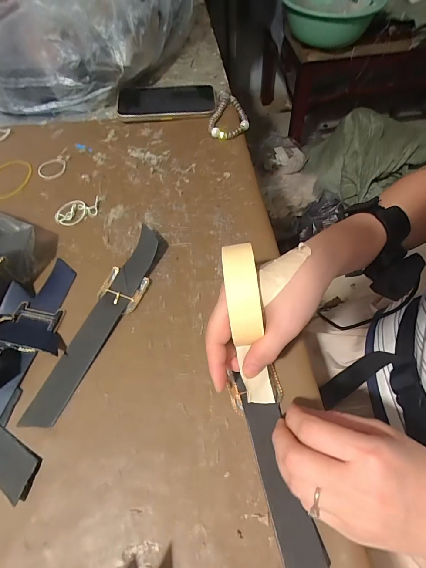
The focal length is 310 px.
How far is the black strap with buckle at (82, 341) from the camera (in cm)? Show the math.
Endpoints: (157, 235), (37, 427)
Physical span ≈ 23.6 cm
Apparent span = √((157 - 37)² + (427 - 235)²) = 226 px
Distance = focal length · physical span / apparent span = 310 · 23.6 / 226 = 32.4 cm
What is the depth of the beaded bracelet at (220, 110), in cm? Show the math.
Endpoints: (225, 91), (225, 140)
Physical span ≈ 7.8 cm
Apparent span = 140 - 91 = 49 px
Distance = focal length · physical span / apparent span = 310 · 7.8 / 49 = 49.3 cm
